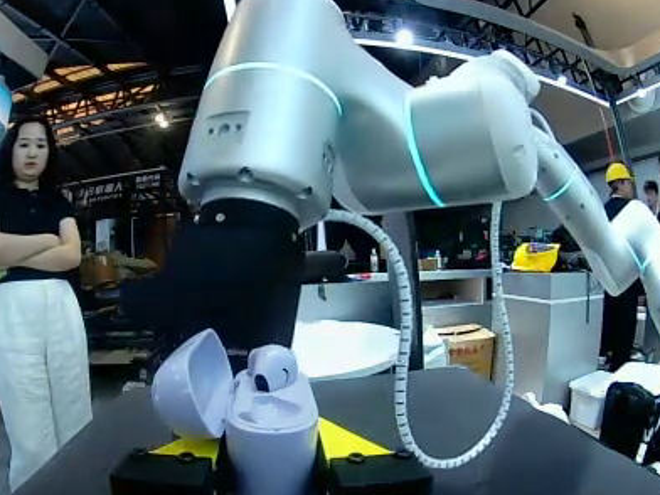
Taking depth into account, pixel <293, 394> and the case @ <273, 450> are 2 cm apart.
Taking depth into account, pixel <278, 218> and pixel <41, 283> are 100 cm apart.
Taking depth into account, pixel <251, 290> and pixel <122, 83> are 601 cm apart.
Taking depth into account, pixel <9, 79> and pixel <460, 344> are 487 cm apart.
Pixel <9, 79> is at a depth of 228 cm.
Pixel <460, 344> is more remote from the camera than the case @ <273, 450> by 213 cm.
